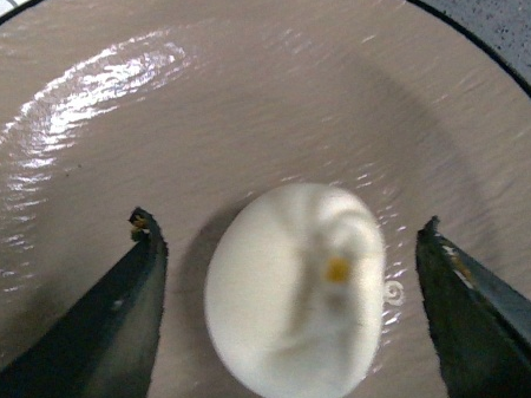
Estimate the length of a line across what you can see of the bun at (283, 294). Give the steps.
Actual size ≈ 4.7 cm
Opposite edges: (204, 292), (383, 297)
Size in pixels = √((383 − 204)² + (297 − 292)²) = 179 px
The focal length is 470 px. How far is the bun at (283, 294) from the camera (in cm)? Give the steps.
Distance = focal length × actual size / size in pixels = 470 × 4.7 / 179 = 12.3 cm
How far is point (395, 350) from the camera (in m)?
0.127
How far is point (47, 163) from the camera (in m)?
0.163
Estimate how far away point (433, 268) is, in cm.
9.1
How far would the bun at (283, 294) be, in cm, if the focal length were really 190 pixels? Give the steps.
Distance = focal length × actual size / size in pixels = 190 × 4.7 / 179 = 5.0 cm
